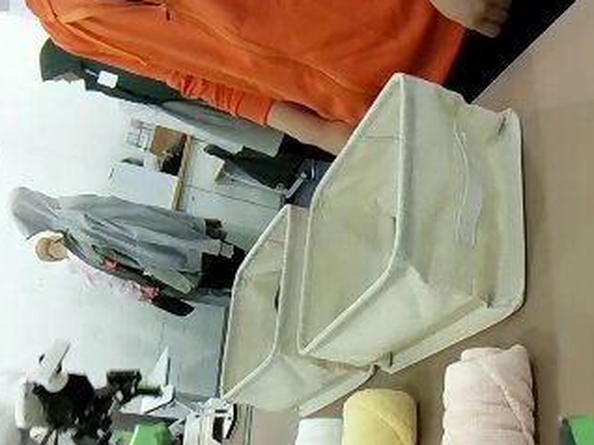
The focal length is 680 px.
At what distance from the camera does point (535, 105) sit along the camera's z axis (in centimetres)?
62.7

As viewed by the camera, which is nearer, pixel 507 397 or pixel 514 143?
pixel 507 397

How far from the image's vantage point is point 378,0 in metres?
0.750

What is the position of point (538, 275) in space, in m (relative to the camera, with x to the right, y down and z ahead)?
(0.208, 0.045, 0.557)

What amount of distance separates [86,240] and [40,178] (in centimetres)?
294.7

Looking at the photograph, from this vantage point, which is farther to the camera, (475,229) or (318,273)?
(318,273)

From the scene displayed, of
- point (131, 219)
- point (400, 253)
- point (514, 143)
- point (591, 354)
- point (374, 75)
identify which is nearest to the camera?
point (591, 354)

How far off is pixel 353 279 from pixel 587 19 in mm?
415

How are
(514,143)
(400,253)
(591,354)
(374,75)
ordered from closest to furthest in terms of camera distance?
(591,354), (400,253), (514,143), (374,75)

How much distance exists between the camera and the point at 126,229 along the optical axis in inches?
107.90

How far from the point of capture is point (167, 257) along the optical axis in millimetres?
2805

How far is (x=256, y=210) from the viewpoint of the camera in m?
4.616

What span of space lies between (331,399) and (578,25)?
0.596 metres

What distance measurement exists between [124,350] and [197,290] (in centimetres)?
255.7

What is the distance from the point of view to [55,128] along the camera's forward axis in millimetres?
5335

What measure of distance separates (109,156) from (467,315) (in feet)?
17.007

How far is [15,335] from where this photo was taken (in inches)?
194.51

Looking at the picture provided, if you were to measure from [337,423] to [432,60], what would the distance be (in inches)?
18.03

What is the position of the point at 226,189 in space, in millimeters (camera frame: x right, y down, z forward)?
(-479, -223, 4592)

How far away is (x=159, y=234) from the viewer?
2786 millimetres

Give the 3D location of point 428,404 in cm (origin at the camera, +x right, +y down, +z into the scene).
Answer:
(13.6, 19.1, 68.2)

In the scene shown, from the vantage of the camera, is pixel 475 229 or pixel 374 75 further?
pixel 374 75

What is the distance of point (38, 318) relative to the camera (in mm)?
5087
